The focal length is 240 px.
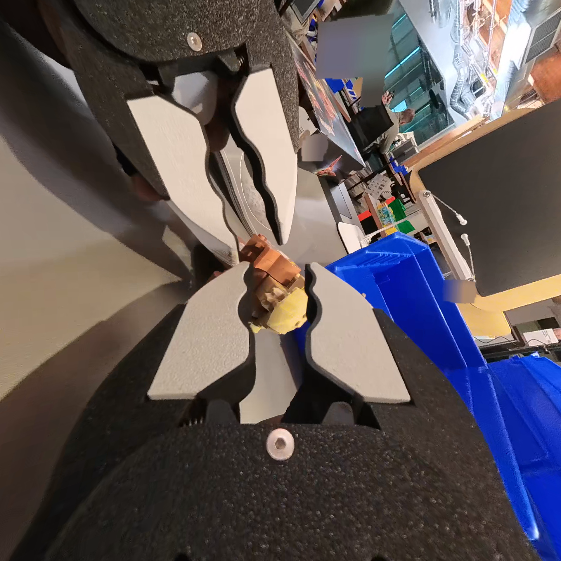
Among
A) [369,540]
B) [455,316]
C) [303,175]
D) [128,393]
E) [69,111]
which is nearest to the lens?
[369,540]

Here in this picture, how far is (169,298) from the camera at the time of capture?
0.533ft

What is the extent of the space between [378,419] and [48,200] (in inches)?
7.38

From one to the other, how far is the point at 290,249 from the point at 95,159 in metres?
0.206

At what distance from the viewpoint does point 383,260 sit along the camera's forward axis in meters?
0.299

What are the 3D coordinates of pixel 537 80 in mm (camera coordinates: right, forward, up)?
(4171, 3820, 3246)

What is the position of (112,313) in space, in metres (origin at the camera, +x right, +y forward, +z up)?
(-0.096, 0.134, -0.019)

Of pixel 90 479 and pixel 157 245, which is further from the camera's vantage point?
pixel 157 245

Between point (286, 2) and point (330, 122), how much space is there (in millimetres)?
1629

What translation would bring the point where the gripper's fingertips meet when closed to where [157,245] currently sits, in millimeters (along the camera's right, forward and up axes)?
(-89, 26, 17)

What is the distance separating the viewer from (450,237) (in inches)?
18.14

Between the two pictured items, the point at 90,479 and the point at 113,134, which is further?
the point at 113,134

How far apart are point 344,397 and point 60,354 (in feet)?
0.430

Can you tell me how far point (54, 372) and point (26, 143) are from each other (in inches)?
5.08

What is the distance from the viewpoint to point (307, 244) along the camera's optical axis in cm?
35.1

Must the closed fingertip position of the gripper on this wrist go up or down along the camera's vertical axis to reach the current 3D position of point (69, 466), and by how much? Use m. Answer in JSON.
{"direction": "down", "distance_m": 0.047}

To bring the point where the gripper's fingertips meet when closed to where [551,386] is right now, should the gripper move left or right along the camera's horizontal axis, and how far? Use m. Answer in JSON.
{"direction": "right", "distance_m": 0.343}

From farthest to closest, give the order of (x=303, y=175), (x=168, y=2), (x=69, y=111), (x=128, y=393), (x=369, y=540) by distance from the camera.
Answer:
(x=303, y=175) → (x=69, y=111) → (x=168, y=2) → (x=128, y=393) → (x=369, y=540)

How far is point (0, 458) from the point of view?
89mm

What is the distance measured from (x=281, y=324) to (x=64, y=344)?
0.375ft

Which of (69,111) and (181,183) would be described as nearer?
(181,183)

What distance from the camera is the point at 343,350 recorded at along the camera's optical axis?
0.076 meters

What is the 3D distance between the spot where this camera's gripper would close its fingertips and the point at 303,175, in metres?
0.365

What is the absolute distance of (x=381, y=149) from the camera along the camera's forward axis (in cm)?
350.8

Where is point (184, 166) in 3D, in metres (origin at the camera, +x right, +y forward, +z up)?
(-0.047, 0.115, 0.056)

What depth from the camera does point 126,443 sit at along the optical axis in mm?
52

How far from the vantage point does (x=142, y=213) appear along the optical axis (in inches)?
6.73
